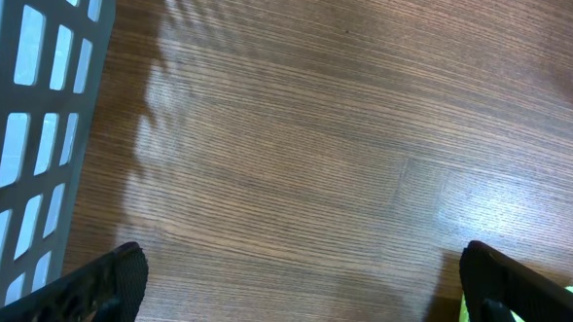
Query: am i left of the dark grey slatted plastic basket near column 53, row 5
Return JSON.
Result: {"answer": false}
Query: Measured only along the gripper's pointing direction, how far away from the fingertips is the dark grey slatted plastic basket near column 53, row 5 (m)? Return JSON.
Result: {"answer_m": 0.078}
